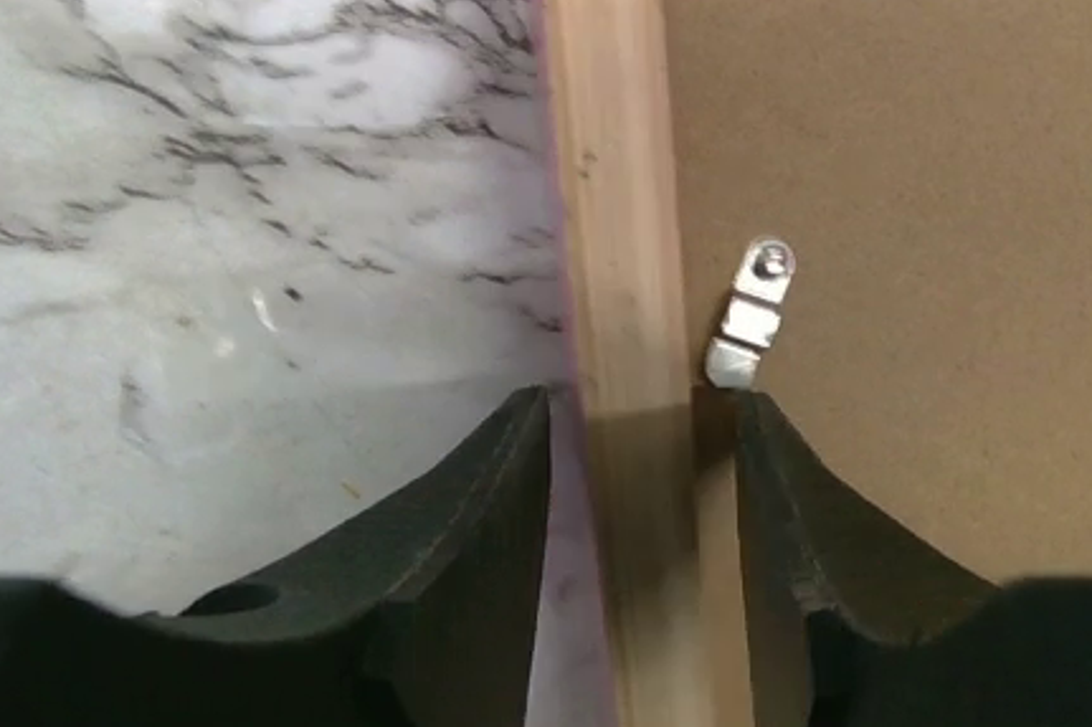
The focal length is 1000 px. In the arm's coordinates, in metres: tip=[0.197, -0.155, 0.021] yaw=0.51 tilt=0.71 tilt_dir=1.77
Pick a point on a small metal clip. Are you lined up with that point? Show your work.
Small metal clip: at (751, 315)
Where the gripper would land if it went straight down: (642, 414)
Gap right in the picture ≈ 0.019 m
Gap up in the picture ≈ 0.013 m
Picture right, in the arm's axes = (cos(yaw), sin(yaw)) = (cos(0.51), sin(0.51)) = (0.873, 0.488)
Picture up, in the arm's axes = (-sin(yaw), cos(yaw)) = (-0.488, 0.873)
Move = gap right × picture right + gap up × picture up = 0.019 × (0.873, 0.488) + 0.013 × (-0.488, 0.873) = (0.010, 0.021) m
New position = tip + move = (0.197, -0.155) + (0.010, 0.021) = (0.207, -0.134) m
Length of the move = √(0.010² + 0.021²) = 0.023 m
Lined up (within 0.02 m)? 0.023 ≥ 0.02, so no
